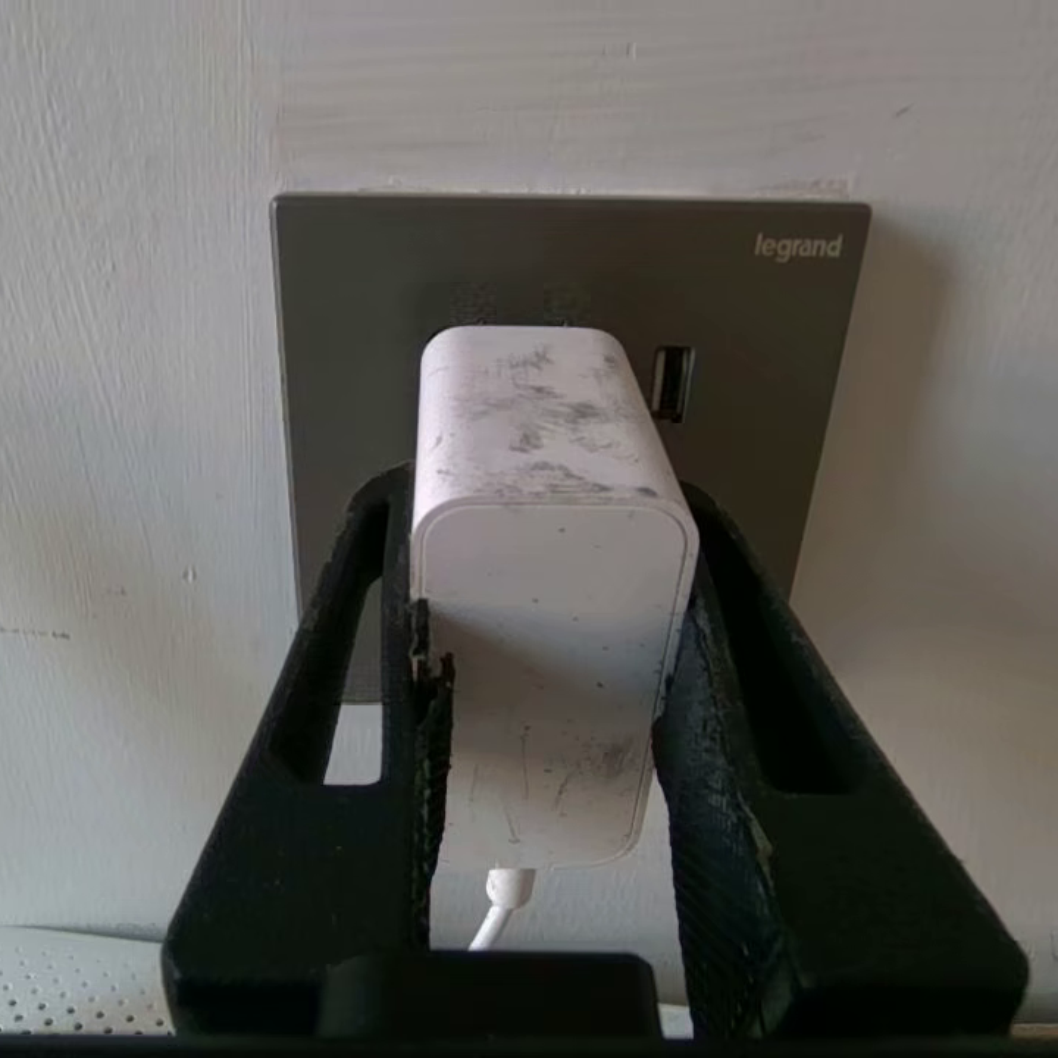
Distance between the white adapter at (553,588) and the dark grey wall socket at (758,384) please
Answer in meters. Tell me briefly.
approx 0.073 m
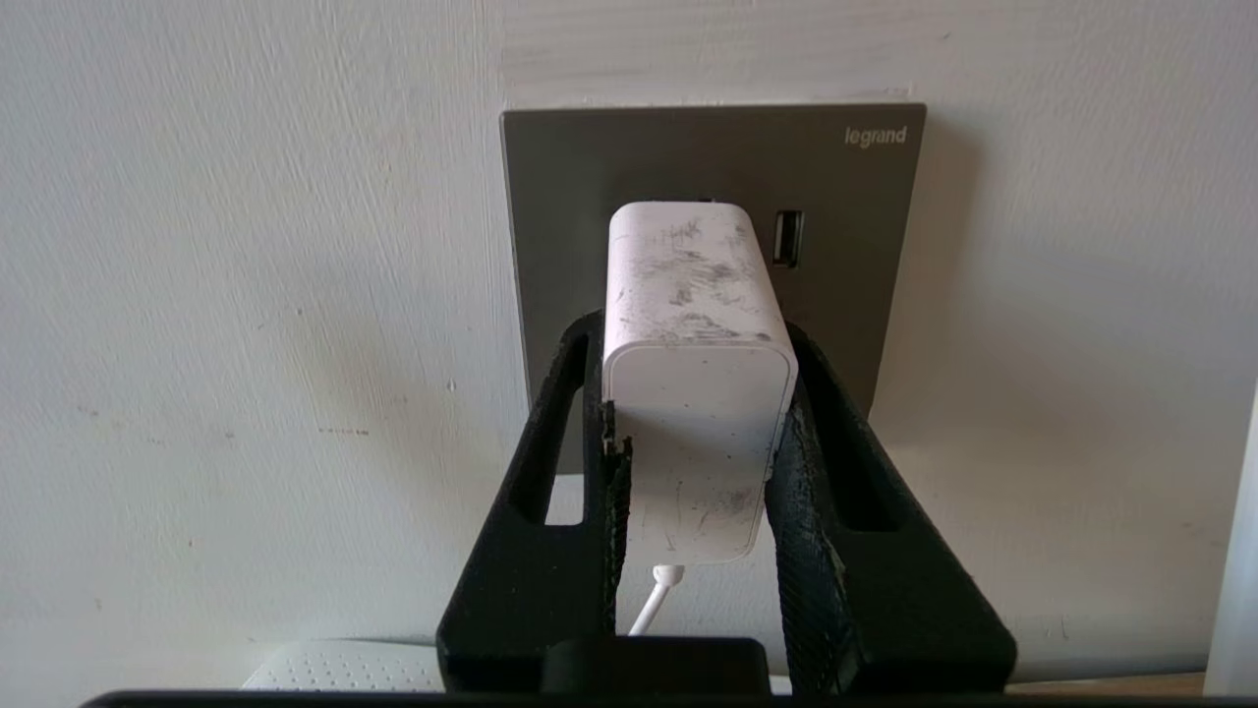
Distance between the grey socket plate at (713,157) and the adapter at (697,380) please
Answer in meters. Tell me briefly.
approx 0.061 m
